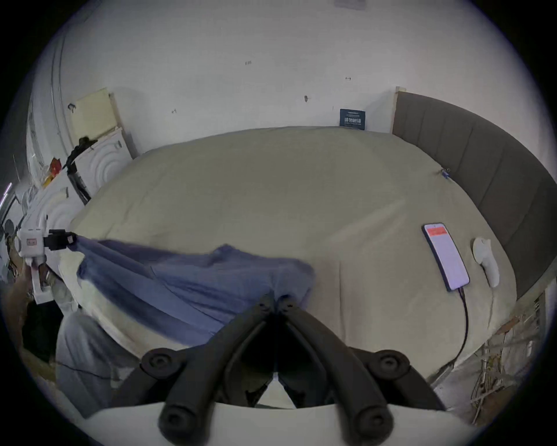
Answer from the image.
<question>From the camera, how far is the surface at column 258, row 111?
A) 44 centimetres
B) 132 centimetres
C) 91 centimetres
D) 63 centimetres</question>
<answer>C</answer>
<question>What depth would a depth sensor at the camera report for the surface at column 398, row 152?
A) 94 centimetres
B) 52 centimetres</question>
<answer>B</answer>
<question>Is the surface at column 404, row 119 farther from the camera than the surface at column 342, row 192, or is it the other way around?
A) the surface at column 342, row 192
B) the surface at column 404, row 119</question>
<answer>B</answer>
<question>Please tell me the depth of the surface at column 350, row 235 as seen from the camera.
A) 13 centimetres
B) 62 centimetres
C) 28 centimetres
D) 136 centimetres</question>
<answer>C</answer>
